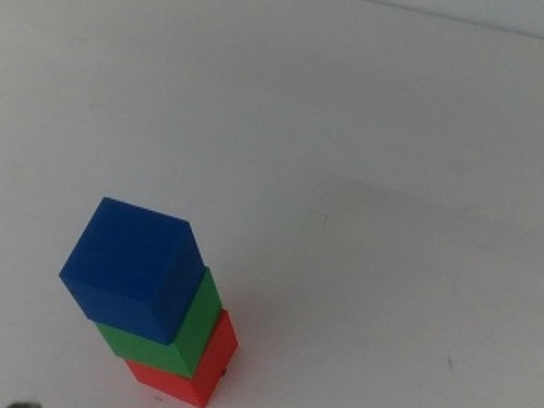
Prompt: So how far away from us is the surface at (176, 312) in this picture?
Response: About 43.1 cm

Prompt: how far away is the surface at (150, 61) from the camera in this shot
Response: About 67.5 cm

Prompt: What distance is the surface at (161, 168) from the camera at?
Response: About 61.8 cm

